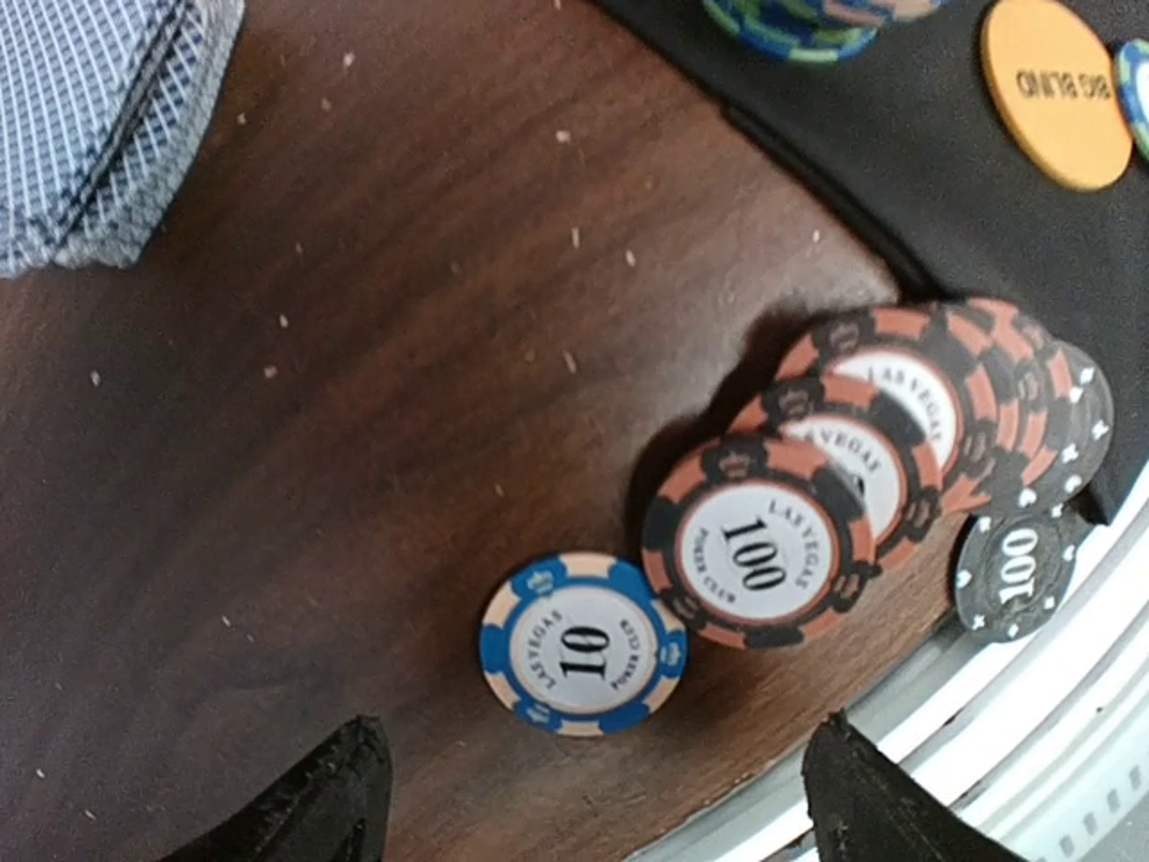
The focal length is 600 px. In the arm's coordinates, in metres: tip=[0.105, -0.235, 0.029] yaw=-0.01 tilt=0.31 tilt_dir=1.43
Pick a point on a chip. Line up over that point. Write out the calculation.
Chip: pixel (580, 647)
Going straight down, the gripper lands at: (594, 701)
Offset right in the picture ~ -0.002 m
Offset up in the picture ~ 0.013 m
Picture right, in the arm's axes = (cos(yaw), sin(yaw)) = (cos(-0.01), sin(-0.01)) = (1.000, -0.010)
Picture up, in the arm's axes = (-sin(yaw), cos(yaw)) = (0.010, 1.000)
Move = offset right * picture right + offset up * picture up = -0.002 * (1.000, -0.010) + 0.013 * (0.010, 1.000) = (-0.002, 0.013) m
New position = tip + move = (0.105, -0.235) + (-0.002, 0.013) = (0.103, -0.222) m
Distance to move = sqrt((-0.002)**2 + 0.013**2) = 0.013 m
Lined up before moving (within 0.02 m)? 0.013 < 0.02, so yes
